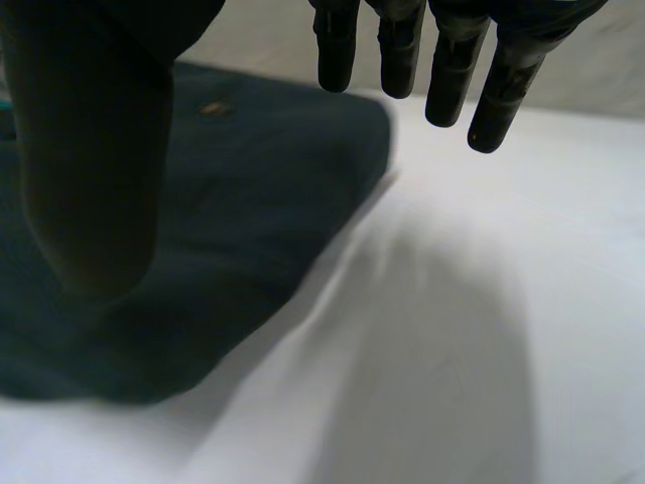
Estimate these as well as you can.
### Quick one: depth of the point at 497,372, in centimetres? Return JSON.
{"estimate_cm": 16.5}

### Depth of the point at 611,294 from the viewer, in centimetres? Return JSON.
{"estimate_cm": 20.8}

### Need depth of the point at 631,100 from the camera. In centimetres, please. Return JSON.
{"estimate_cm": 53.6}

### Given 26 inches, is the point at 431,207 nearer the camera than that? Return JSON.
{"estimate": true}

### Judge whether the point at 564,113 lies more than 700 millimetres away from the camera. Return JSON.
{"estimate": false}

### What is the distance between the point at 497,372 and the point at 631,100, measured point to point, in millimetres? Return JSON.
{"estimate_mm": 567}

